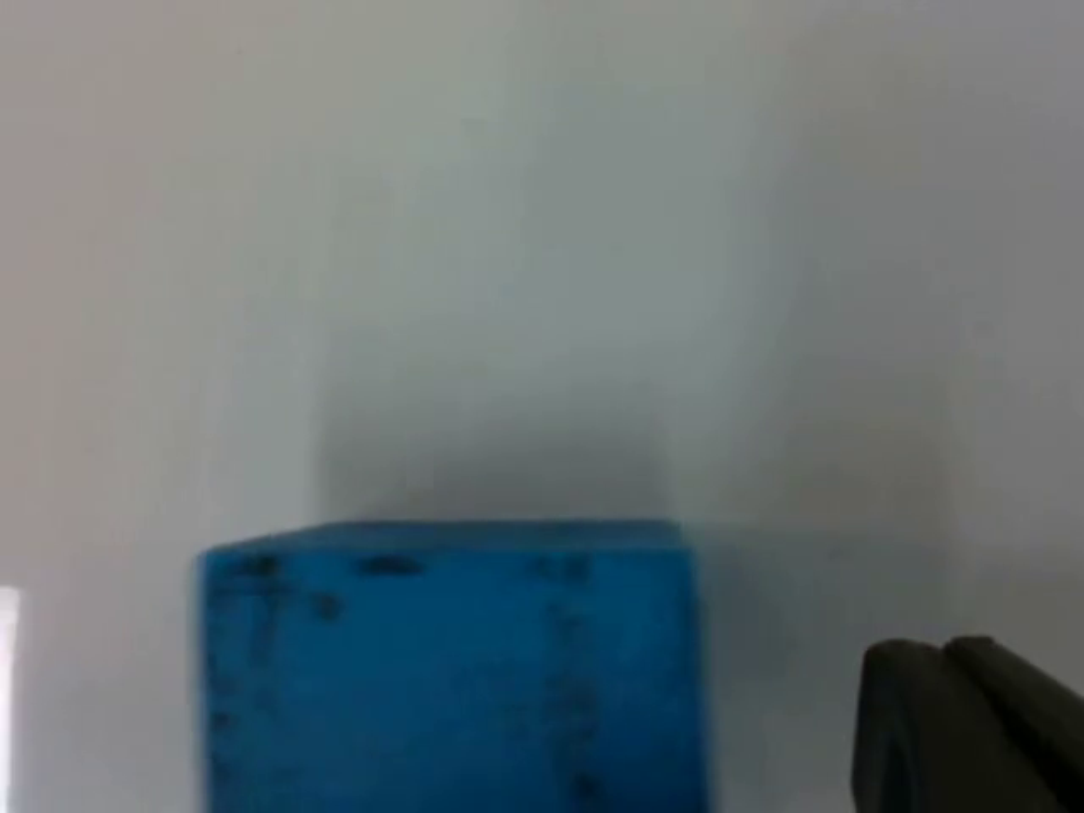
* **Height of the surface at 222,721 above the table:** 5.3 cm.
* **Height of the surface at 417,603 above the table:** 5.3 cm.
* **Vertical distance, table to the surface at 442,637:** 5.3 cm.
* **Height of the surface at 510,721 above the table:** 5.3 cm.
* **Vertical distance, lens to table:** 15.8 cm.
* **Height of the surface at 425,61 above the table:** 0.0 cm.
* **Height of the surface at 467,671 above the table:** 5.3 cm.
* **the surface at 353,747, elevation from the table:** 5.2 cm.
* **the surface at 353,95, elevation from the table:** 0.0 cm.
